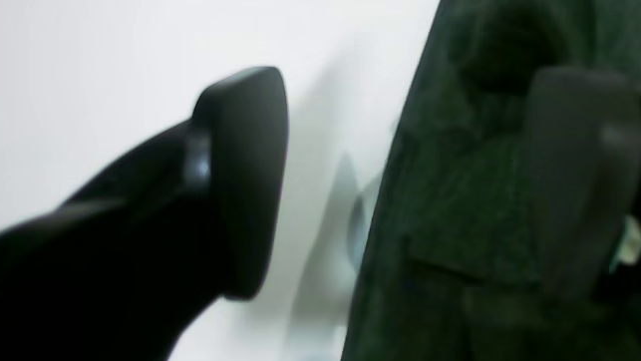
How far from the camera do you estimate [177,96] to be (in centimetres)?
16.0

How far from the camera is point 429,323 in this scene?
0.469 feet

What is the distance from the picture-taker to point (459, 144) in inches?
5.80

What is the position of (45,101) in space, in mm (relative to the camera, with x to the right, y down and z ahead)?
(-73, -22, 163)

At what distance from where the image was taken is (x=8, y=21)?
163mm

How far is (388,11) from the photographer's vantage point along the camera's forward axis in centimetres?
15.5

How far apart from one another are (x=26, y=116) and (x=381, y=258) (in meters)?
0.104

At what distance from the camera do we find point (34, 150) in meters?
0.164

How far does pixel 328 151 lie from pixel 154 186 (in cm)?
8.2

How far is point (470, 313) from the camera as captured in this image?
13.6 cm

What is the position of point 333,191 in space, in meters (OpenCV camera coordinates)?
(0.004, 0.003, 0.158)

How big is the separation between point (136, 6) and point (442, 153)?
95 mm

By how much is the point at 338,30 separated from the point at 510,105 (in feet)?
0.178

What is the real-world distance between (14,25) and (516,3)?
135 millimetres

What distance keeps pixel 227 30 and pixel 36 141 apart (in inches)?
2.32

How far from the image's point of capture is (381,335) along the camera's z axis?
0.483ft

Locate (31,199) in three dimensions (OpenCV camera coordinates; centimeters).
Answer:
(-7.6, 0.5, 16.5)

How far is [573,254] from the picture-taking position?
0.075m
